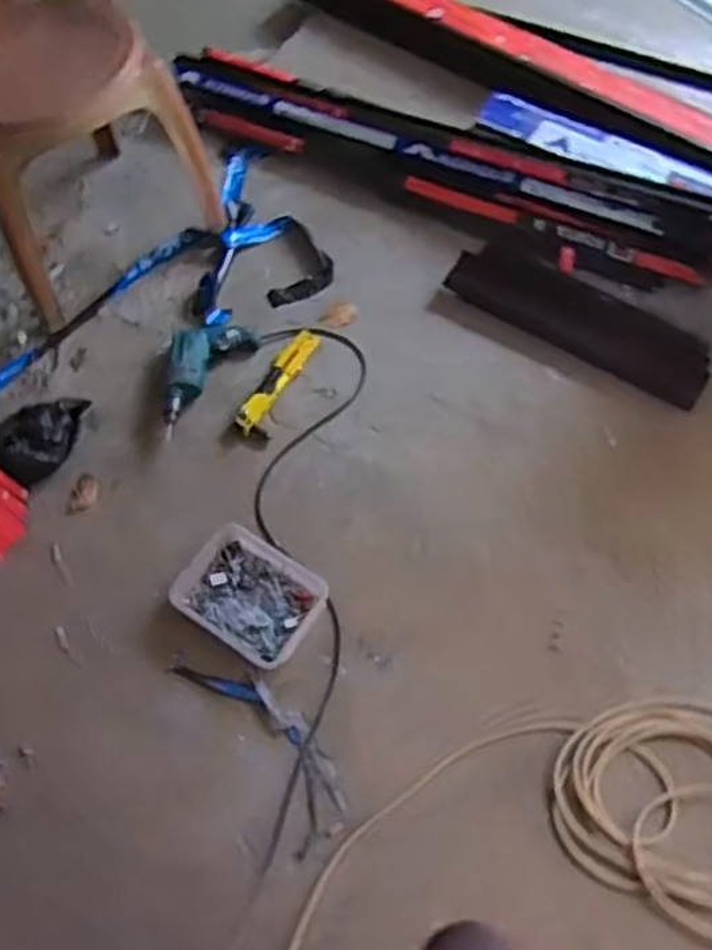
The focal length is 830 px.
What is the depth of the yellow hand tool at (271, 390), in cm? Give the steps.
Opposite edges: (305, 330), (245, 436)
Physical size parallel to the image plane ≈ 23.0 cm
Apparent size = √((305 - 245)² + (436 - 330)²) = 122 px
Depth = focal length · physical size / apparent size = 830 · 23.0 / 122 = 156.5 cm
